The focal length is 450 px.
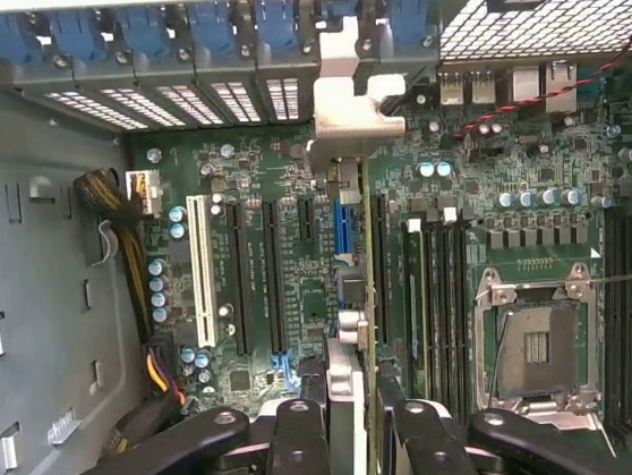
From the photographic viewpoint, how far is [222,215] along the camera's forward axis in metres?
0.26

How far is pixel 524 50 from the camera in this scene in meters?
0.21

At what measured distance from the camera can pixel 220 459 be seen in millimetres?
92

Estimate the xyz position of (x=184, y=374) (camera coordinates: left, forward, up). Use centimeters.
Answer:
(7.8, 26.1, -8.1)

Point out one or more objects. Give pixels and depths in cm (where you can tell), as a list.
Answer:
- motherboard [300, 166]
- CPU socket [531, 348]: 27.0 cm
- gpu [347, 397]

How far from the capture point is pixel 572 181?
0.26m

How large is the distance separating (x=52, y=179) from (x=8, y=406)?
0.287ft

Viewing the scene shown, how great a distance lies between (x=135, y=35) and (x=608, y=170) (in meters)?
0.27

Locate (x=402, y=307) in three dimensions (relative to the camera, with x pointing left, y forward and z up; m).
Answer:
(-0.052, 0.266, -0.042)

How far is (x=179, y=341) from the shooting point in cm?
26.1

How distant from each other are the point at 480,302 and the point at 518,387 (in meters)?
0.06

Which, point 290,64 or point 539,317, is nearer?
point 290,64

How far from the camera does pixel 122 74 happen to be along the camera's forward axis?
0.483 feet

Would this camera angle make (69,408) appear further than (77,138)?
No

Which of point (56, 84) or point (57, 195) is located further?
point (57, 195)

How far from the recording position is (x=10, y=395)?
5.86 inches

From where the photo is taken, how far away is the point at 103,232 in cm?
20.9

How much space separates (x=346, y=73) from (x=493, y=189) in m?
0.14
